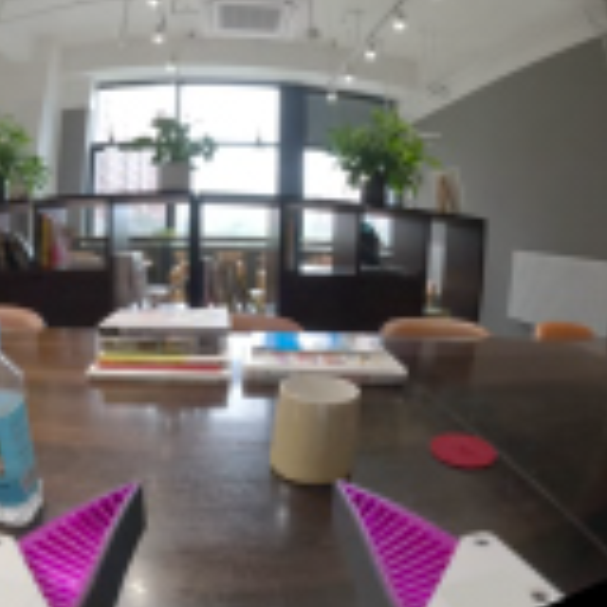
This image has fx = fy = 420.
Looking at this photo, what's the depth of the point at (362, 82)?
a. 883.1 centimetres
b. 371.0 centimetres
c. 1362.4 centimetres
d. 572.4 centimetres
d. 572.4 centimetres
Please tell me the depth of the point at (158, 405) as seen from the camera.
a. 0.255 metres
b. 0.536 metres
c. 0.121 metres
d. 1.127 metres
b. 0.536 metres
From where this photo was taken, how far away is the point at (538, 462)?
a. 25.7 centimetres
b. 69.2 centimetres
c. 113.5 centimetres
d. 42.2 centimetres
d. 42.2 centimetres
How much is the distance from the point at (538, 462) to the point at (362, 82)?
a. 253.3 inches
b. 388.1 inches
a. 253.3 inches
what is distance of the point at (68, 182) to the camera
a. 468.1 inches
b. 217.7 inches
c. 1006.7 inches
b. 217.7 inches
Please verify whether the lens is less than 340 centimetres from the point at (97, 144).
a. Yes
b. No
b. No
